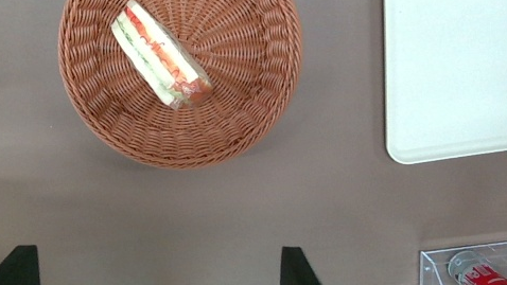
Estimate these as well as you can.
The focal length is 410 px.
the sandwich height off gripper centerline, wrist view	8 centimetres up
the round reddish-brown basket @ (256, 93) left/right of gripper	Right
forward gap from the jaw tips along the approach axis to the sandwich	30 centimetres
the sandwich horizontal side vs hand	Left
Camera frame vertical offset sign from the tool axis for the round reddish-brown basket	Up
